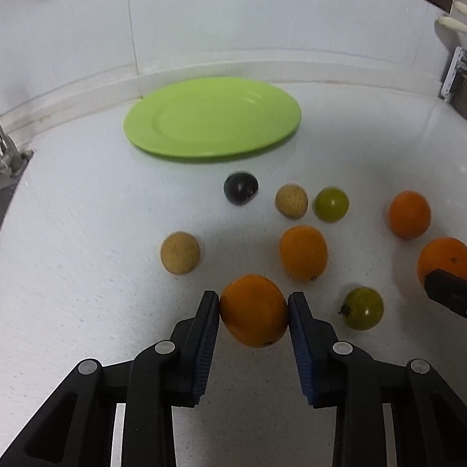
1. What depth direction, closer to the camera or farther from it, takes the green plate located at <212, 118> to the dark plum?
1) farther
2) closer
2
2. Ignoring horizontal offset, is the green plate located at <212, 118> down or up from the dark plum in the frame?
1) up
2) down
1
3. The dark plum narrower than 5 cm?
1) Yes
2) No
1
